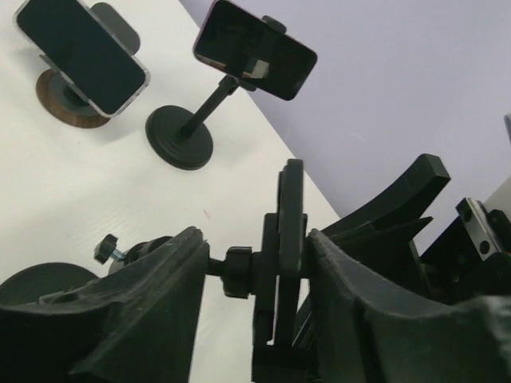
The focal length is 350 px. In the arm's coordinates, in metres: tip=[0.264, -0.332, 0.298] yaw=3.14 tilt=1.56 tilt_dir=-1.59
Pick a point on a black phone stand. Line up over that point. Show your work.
Black phone stand: at (177, 132)
Spot straight below the gripper: (254, 233)
Error right in the image ≈ 0.043 m, after correcting for the viewing angle (in raw pixels, the point is left of the landing spot)
Error up in the image ≈ 0.325 m
Image right, in the arm's axes = (cos(yaw), sin(yaw)) = (cos(3.14), sin(3.14)) = (-1.000, 0.002)
Image up, in the arm's axes = (-sin(yaw), cos(yaw)) = (-0.002, -1.000)
Move = error right · image right + error up · image up = 0.043 · (-1.000, 0.002) + 0.325 · (-0.002, -1.000) = (-0.044, -0.325) m
Goal = tip + move = (0.264, -0.332) + (-0.044, -0.325) = (0.220, -0.657) m
Distance to move = √((-0.044)² + (-0.325)²) = 0.328 m
Already lined up (within 0.02 m)? 0.328 ≥ 0.02, so no
